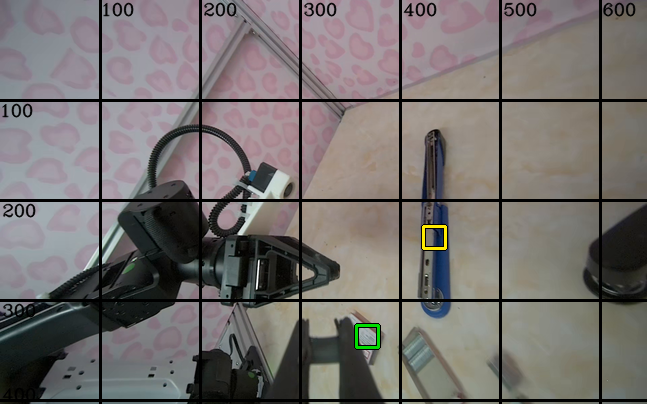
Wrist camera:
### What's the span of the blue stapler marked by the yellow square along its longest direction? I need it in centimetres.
28.4cm

